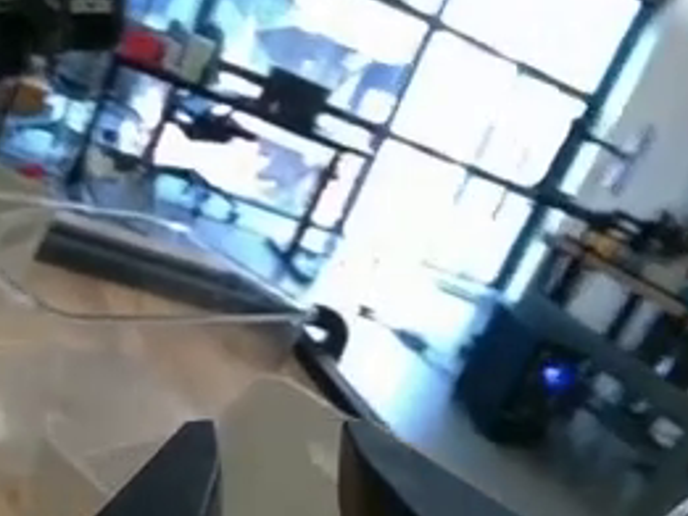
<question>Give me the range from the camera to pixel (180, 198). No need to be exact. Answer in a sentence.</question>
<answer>Pixel (180, 198) sits about 4.6 metres away.</answer>
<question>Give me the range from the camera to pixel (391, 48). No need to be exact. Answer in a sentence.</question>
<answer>Pixel (391, 48) sits about 4.8 metres away.</answer>
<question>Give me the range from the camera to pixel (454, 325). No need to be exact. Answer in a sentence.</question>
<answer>Pixel (454, 325) sits about 4.6 metres away.</answer>
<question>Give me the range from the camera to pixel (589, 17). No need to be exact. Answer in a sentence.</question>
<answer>Pixel (589, 17) sits about 4.9 metres away.</answer>
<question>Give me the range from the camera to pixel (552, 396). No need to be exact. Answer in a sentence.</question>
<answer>Pixel (552, 396) sits about 3.7 metres away.</answer>
